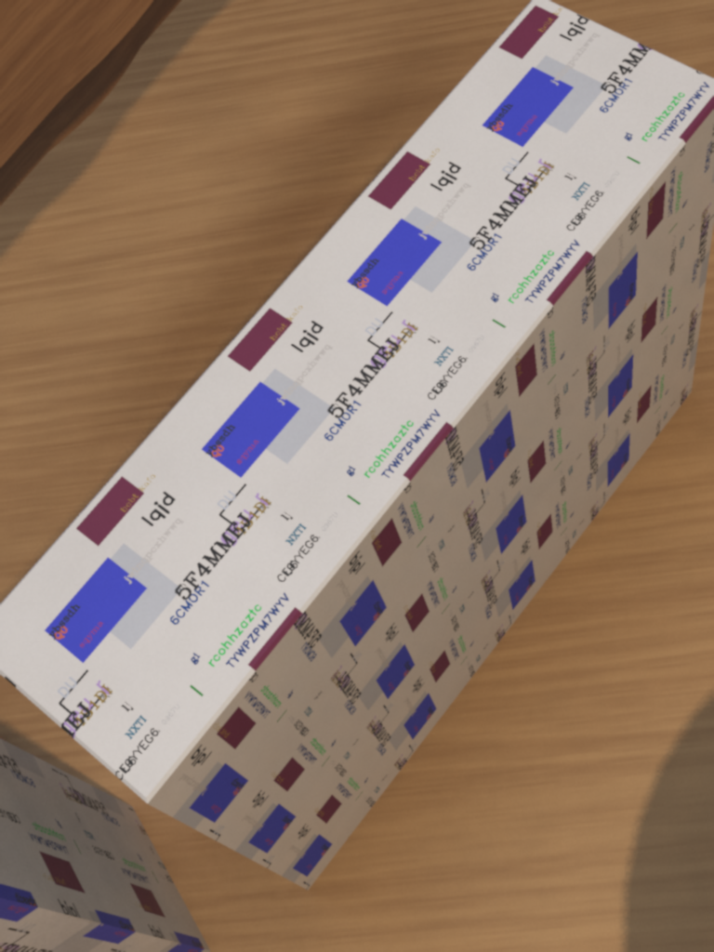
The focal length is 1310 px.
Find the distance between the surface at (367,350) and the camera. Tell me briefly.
11.9 in or so.
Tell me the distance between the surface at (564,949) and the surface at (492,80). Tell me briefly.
Roughly 10.0 in.
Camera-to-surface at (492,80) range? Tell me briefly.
Close to 12.8 in.
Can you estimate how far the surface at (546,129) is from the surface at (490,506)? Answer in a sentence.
It's about 3.8 in.
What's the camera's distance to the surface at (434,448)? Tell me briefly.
Roughly 11.4 in.
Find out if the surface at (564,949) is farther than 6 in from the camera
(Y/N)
Y.
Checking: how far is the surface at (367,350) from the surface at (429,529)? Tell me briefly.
Just about 1.8 in.
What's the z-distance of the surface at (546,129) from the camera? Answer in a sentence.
The camera is 12.5 in from the surface at (546,129).
